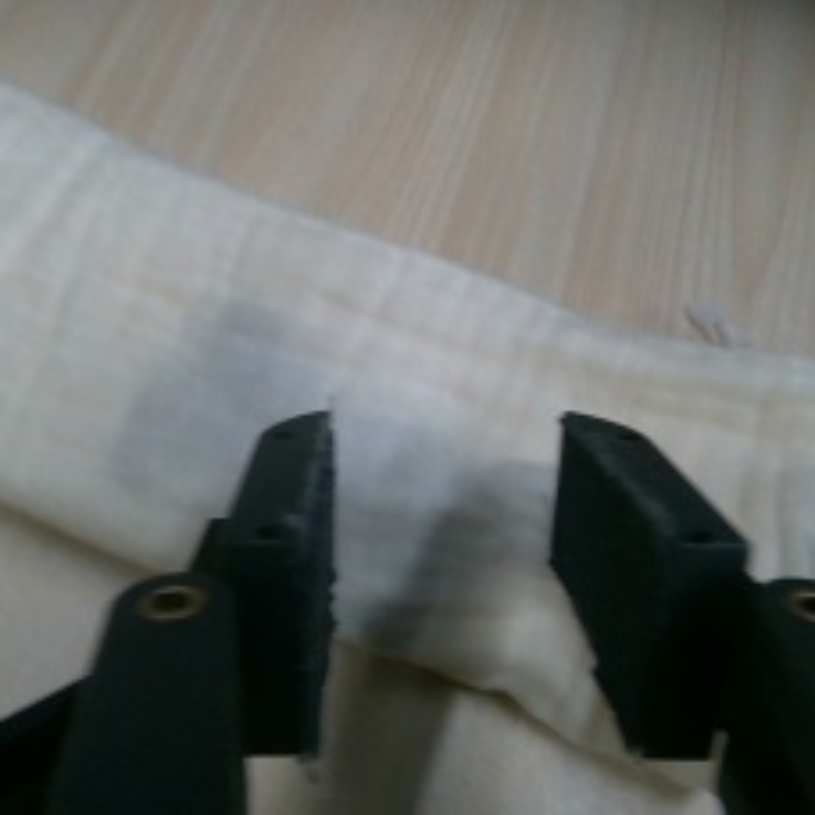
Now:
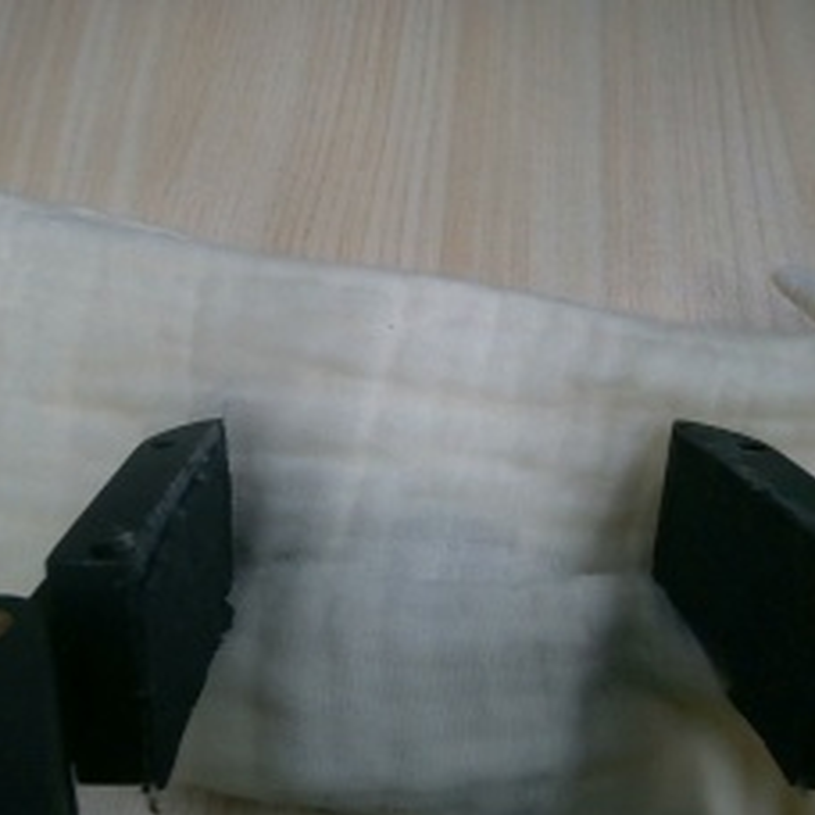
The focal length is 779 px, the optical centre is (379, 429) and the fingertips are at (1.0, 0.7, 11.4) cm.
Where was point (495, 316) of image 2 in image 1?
[464, 286]
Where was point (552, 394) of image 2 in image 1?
[495, 348]
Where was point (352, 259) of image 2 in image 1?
[373, 228]
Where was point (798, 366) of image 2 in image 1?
[685, 356]
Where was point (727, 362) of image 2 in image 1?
[632, 346]
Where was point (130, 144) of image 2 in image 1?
[217, 122]
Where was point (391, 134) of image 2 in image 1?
[421, 154]
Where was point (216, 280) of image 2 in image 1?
[262, 220]
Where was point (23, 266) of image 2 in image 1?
[121, 184]
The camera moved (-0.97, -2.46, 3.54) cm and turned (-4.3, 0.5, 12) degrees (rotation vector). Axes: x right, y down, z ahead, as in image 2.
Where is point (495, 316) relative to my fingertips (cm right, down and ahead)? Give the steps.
In image 1: (464, 286)
Lens distortion: small
With the camera's turn undone = (464, 286) rotated by (4.3, -0.5, -12) degrees = (420, 211)
Shift in y = 211 - 316 = -105 px
Pixels from centre = 211 - 429 = -218 px
Depth = (focal length · move down - pixels from centre · move ahead) / shift = (779 · (-2.46) - (-218) · 3.54) / (-105) = (-1916.34 - (-771.72)) / (-105) = -1144.62 / (-105) = 10.9 cm
Right of the camera = (x - centre x) · depth / focal length = (495 - 379) · 10.9 / 779 = 1.6 cm
Down from the camera = (y - centre y) · depth / focal length = (316 - 429) · 10.9 / 779 = -1.6 cm
From the fingertips = (right, down, depth) - fingertips = (1.6, -1.6, 10.9) - (1.0, 0.7, 11.4) = (0.6, -2.3, -0.5) cm
Between the fingers? no
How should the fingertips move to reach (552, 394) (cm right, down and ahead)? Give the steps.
In image 1: (495, 348)
Lens distortion: small
With the camera's turn undone = (495, 348) rotated by (4.3, -0.5, -12) degrees = (464, 267)
Shift in y = 267 - 394 = -127 px
Pixels from centre = 267 - 429 = -162 px
Depth = (focal length · move down - pixels from centre · move ahead) / shift = (779 · (-2.46) - (-162) · 3.54) / (-127) = (-1916.34 - (-573.48)) / (-127) = -1342.86 / (-127) = 10.6 cm
Right of the camera = (x - centre x) · depth / focal length = (552 - 379) · 10.6 / 779 = 2.4 cm
Down from the camera = (y - centre y) · depth / focal length = (394 - 429) · 10.6 / 779 = -0.5 cm
From the fingertips = (right, down, depth) - fingertips = (2.4, -0.5, 10.6) - (1.0, 0.7, 11.4) = (1.4, -1.2, -0.8) cm
Between the fingers? maybe
